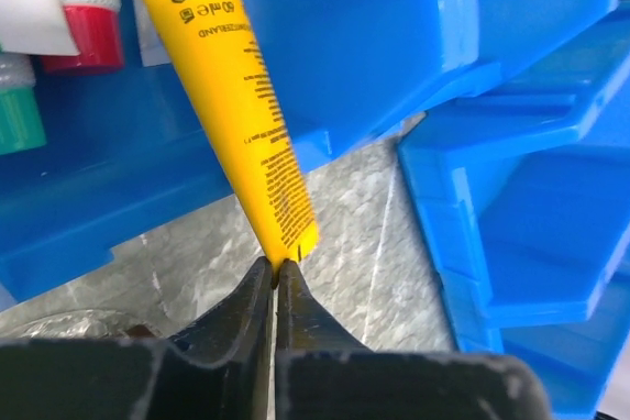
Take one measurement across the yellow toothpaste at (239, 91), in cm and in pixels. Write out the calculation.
Actual size ≈ 2.5 cm
Opposite edges: (197, 112), (268, 78)
Size in pixels = √((268 - 197)² + (112 - 78)²) = 79 px
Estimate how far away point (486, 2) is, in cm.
25.8
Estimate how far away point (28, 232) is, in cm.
12.8
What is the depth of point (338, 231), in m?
0.285
